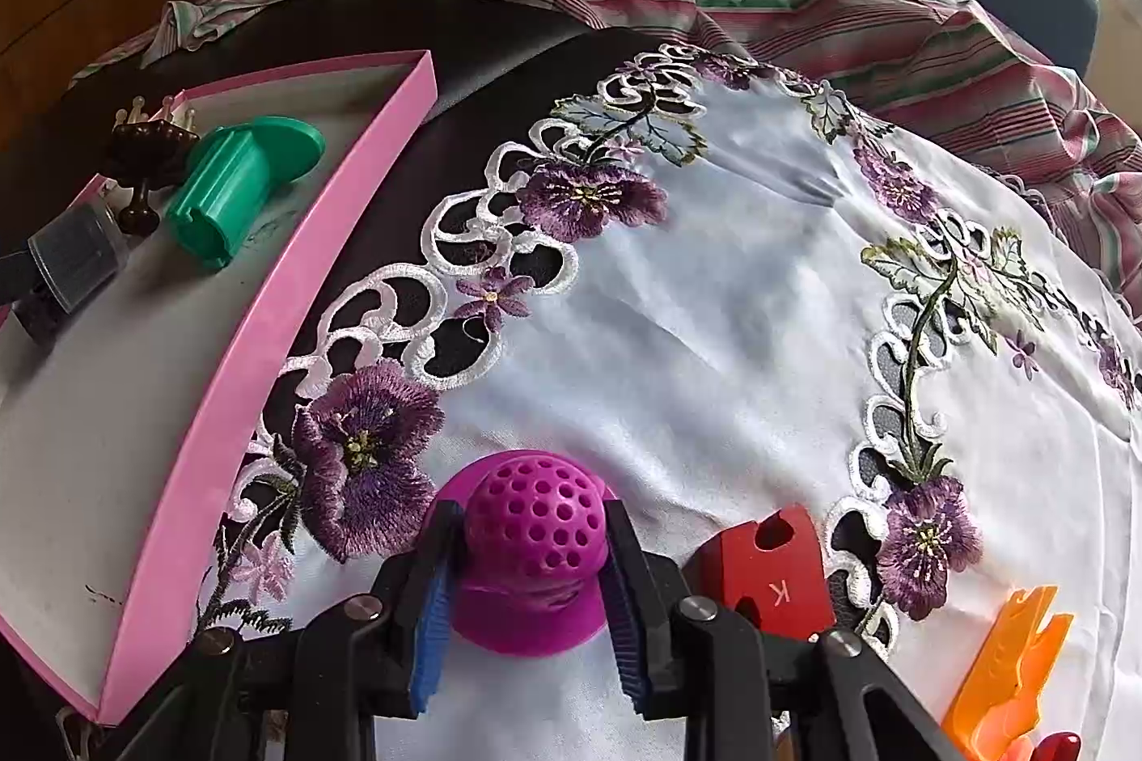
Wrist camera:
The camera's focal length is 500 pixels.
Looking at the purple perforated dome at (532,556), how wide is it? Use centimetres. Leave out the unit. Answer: 3.1
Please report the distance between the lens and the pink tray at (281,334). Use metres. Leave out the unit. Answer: 0.146
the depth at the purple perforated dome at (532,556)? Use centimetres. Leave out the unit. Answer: 9.4
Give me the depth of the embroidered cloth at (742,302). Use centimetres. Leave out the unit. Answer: 17.4
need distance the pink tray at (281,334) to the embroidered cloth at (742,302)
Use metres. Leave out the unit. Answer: 0.163
